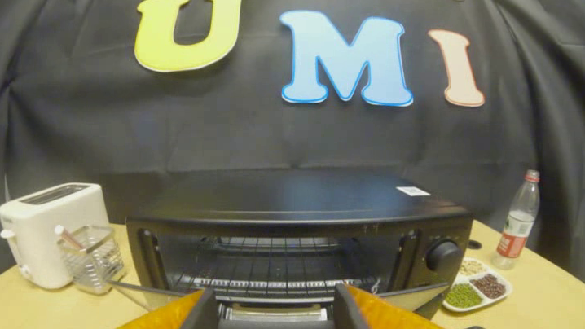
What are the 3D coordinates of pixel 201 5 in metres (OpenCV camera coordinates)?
(-0.233, -0.500, 0.552)

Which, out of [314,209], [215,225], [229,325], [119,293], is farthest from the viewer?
[119,293]

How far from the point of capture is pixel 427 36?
66.0cm

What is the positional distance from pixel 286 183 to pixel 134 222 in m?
0.193

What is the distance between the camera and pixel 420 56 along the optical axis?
66.0cm

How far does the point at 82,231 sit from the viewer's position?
334 millimetres

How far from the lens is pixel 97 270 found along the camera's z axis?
11.64 inches

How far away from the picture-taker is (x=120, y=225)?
578 mm

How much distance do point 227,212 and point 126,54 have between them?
0.617 m

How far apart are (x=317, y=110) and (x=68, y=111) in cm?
69.1

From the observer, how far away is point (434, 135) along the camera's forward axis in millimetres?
671

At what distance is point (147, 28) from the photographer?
1.740 feet

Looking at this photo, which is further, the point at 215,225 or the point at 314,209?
the point at 314,209

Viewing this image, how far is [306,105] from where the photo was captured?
628mm

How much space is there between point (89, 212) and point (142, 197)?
197 mm

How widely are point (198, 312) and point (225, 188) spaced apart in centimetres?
21.7

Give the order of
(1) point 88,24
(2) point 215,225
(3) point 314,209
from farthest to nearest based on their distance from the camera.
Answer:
(1) point 88,24 > (3) point 314,209 > (2) point 215,225

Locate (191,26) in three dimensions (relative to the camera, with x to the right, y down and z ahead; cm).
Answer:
(-25.6, -41.9, 55.7)

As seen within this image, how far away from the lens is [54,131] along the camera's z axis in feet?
1.641

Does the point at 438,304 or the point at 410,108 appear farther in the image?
the point at 410,108

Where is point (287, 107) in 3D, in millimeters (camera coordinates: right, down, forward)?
(-11, -157, 621)

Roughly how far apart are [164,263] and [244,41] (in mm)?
602

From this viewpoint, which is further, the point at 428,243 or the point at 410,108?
the point at 410,108
